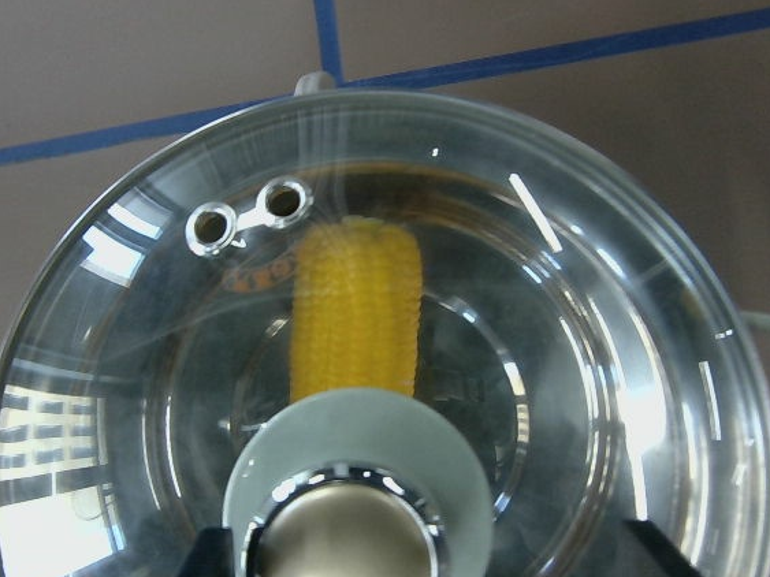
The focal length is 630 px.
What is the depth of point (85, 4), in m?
0.325
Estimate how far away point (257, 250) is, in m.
0.226
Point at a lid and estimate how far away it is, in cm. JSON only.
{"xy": [387, 248], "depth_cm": 22.7}
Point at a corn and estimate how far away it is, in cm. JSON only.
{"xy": [360, 265], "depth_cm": 22.6}
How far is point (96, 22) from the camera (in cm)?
32.5
